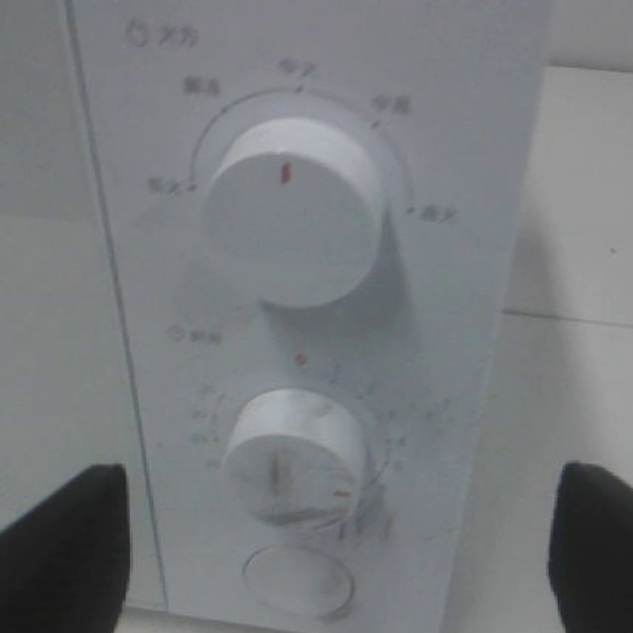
Does the small round button @ (298,582) fall short of being as far from the camera as the knob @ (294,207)?
No.
Comparing closeness to the camera, which of these claims is accurate: the knob is nearer or the small round button @ (298,582) is nearer?
The knob is nearer.
